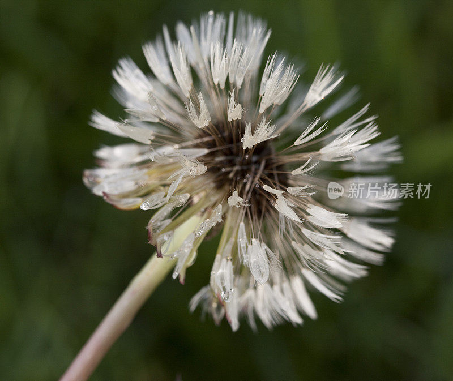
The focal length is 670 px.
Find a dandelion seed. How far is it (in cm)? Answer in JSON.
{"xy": [247, 163], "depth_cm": 7.8}
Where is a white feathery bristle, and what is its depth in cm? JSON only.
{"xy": [323, 85], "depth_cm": 7.5}
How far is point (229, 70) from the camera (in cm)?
7.5
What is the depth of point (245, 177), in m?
0.078
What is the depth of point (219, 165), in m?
0.077
